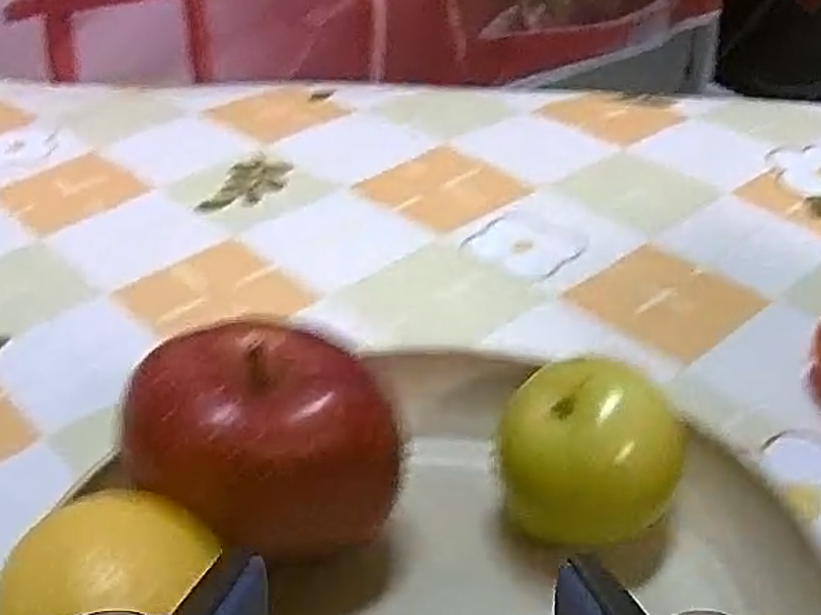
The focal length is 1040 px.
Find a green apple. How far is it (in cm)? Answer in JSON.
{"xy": [589, 455], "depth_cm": 24.1}
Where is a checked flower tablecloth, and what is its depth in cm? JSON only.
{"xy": [373, 214], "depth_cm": 40.8}
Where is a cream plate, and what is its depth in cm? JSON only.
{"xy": [745, 545], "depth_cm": 24.8}
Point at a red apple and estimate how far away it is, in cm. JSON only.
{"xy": [262, 435], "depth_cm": 22.7}
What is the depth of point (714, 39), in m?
1.381
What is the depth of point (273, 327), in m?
0.251
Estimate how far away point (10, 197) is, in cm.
42.7
